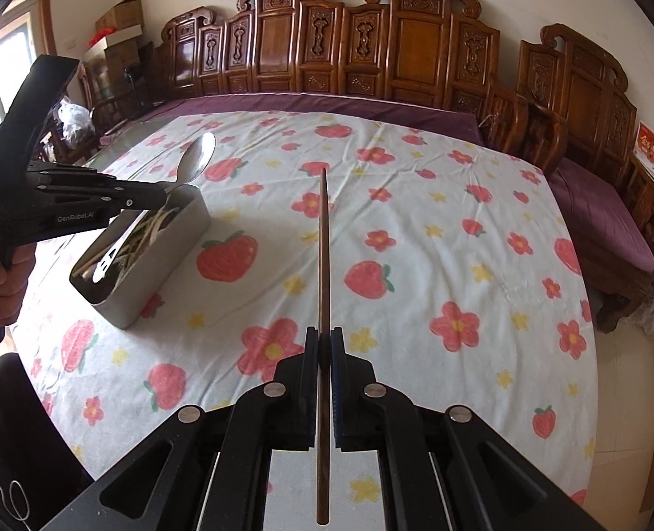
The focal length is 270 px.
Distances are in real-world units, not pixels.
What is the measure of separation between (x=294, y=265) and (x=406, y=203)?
187mm

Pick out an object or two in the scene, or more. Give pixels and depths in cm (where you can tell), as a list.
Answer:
- metal box [156,254]: 27.3 cm
- chopstick [324,244]

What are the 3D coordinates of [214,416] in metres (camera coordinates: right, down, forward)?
(-0.035, 0.047, 0.071)

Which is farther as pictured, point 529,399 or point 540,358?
point 540,358

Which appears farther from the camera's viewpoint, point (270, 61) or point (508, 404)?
point (270, 61)

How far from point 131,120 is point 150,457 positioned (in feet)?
6.310

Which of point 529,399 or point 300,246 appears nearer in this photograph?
point 529,399

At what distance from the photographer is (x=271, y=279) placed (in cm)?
29.6

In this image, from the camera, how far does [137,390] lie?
20.8 cm

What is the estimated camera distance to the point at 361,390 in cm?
8.0

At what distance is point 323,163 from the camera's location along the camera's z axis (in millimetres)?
449

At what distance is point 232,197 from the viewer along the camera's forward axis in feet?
1.302

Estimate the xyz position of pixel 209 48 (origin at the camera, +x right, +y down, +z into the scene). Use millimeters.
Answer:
(-698, -1303, 1138)

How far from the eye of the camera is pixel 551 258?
304mm

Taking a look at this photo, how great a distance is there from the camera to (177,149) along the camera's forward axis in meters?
0.549

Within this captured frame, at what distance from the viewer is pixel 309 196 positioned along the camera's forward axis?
0.389 m

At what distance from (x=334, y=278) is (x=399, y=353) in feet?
0.346

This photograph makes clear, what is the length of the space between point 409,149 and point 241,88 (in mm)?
1253
